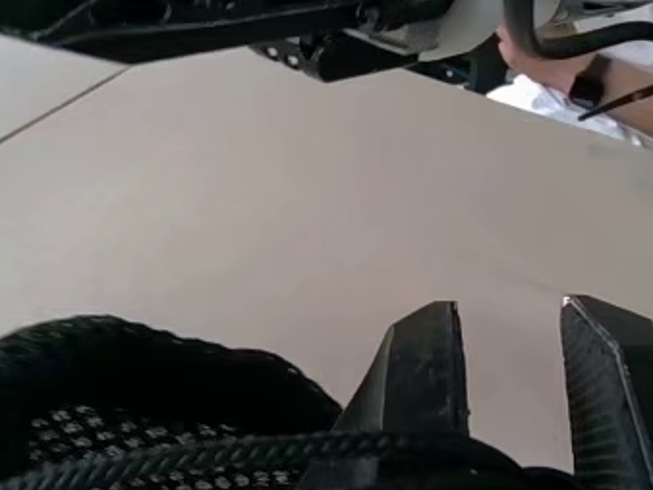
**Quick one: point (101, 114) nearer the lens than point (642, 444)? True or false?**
False.

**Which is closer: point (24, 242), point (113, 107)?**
point (24, 242)

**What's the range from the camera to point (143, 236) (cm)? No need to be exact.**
34

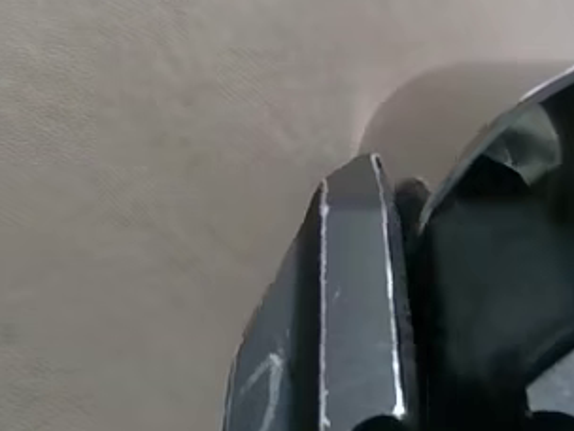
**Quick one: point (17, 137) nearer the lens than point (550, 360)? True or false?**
False.

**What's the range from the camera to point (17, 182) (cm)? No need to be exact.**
12

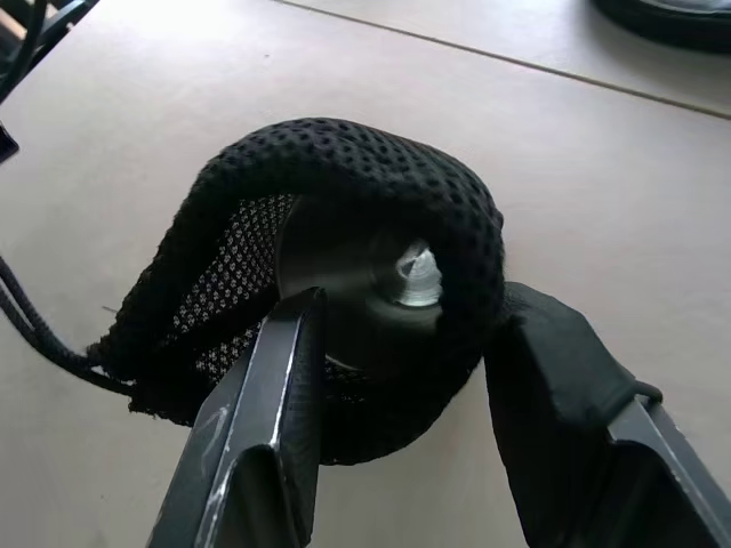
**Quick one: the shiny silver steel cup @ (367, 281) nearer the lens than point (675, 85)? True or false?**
True.

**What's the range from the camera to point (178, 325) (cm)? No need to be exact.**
11

